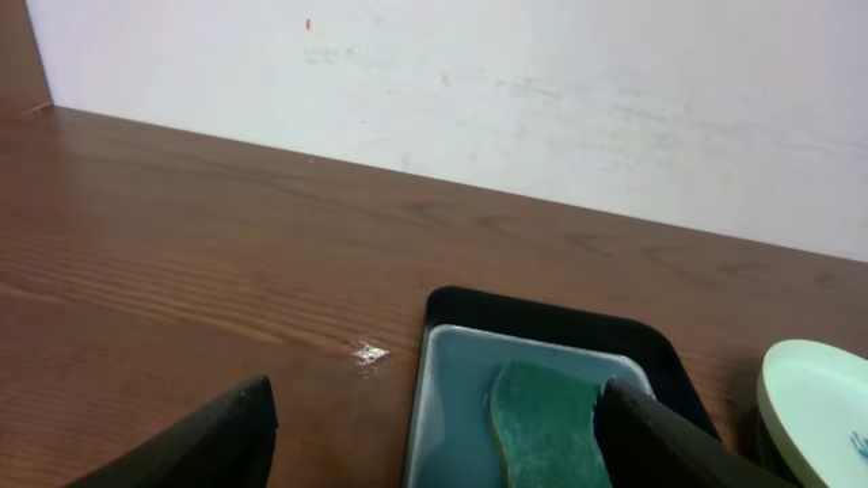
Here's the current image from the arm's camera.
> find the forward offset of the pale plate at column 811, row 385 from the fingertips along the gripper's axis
18.8 cm
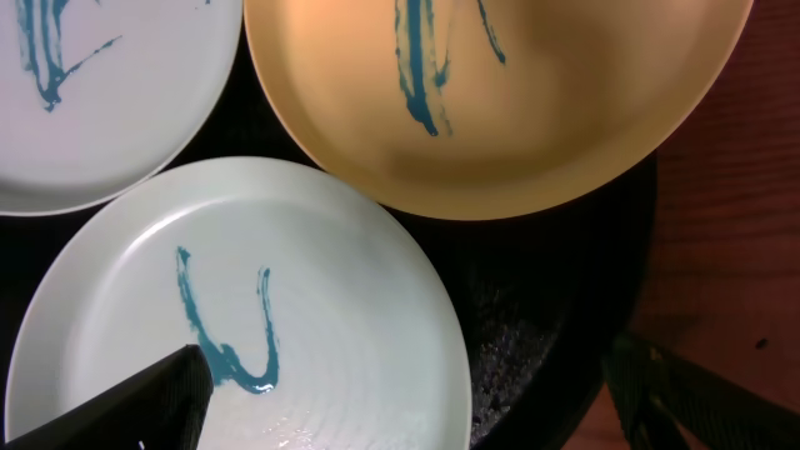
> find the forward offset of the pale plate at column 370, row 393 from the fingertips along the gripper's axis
5.4 cm
